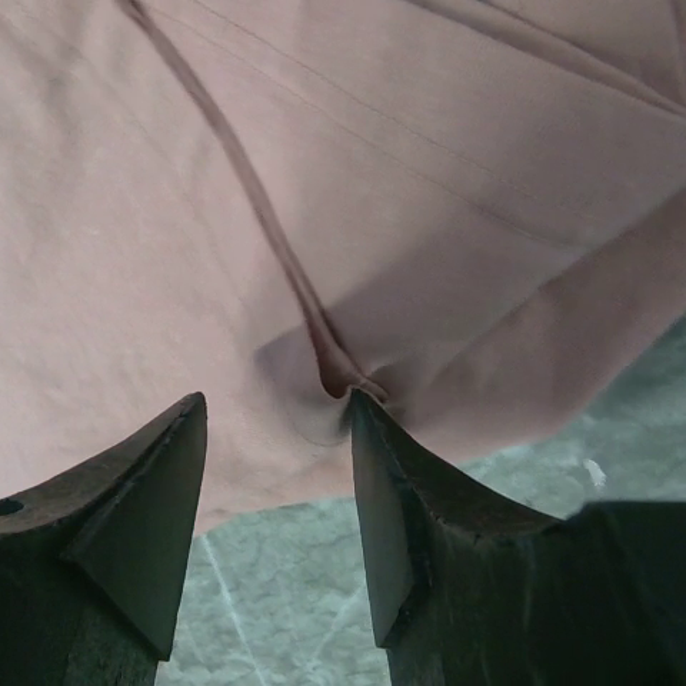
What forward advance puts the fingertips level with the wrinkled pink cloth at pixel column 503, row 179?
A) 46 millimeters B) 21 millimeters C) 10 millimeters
B
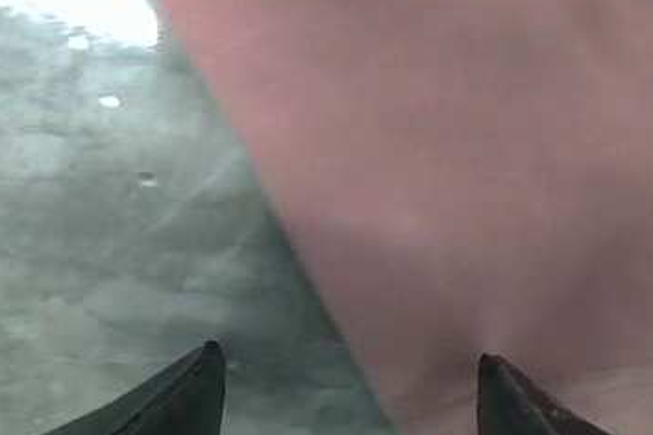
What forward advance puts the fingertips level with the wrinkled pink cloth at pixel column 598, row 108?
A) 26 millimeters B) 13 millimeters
A
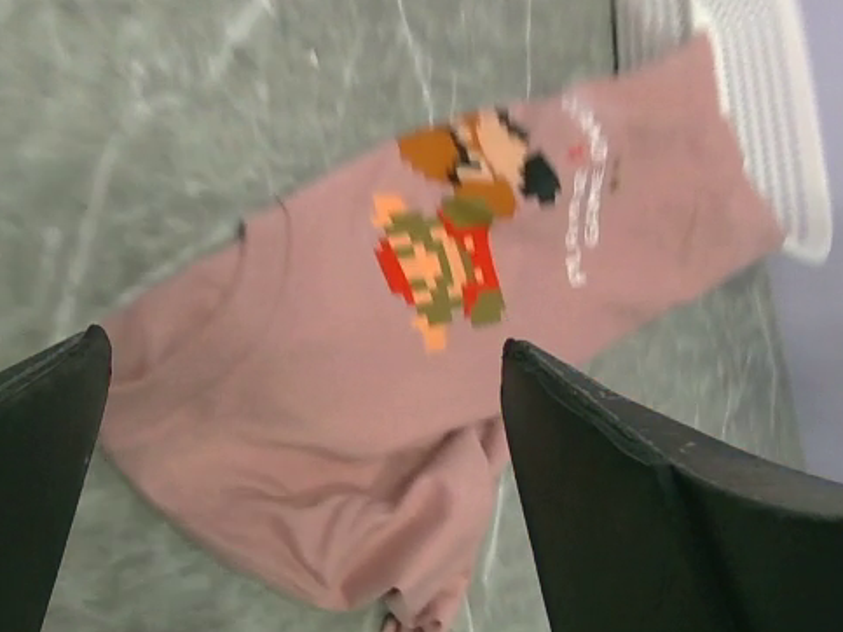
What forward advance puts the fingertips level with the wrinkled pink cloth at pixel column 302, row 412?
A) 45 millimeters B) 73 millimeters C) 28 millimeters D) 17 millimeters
B
